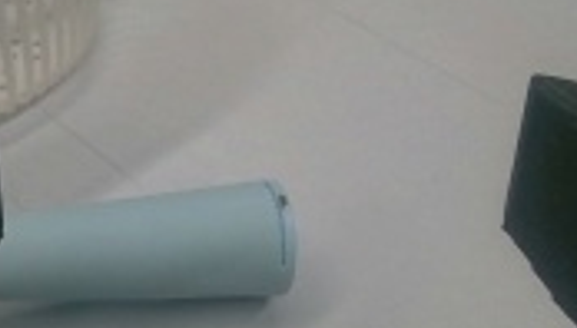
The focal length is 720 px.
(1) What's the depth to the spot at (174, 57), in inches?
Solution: 10.4
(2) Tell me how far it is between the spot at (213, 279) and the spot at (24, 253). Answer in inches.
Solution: 1.8
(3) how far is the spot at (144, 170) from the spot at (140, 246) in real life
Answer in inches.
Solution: 2.2
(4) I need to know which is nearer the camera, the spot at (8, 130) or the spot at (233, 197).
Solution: spot at (233, 197)
